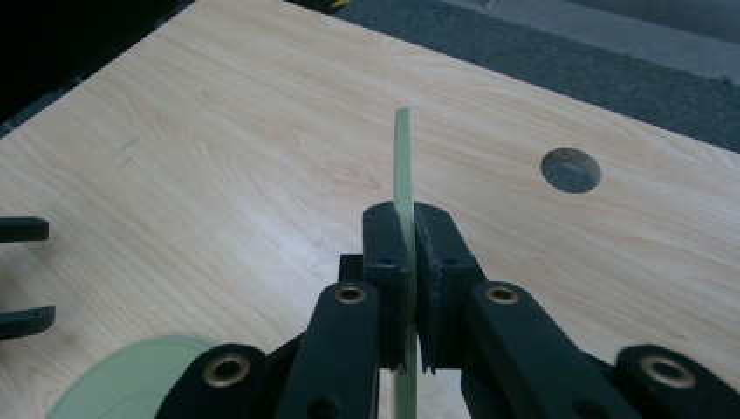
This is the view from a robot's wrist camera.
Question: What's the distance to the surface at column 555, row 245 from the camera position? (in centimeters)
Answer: Around 30.0 centimeters.

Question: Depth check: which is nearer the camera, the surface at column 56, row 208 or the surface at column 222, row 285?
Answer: The surface at column 222, row 285 is nearer.

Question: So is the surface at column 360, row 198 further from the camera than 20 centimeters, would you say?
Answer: Yes

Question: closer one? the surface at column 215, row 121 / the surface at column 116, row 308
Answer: The surface at column 116, row 308 is the nearer one.

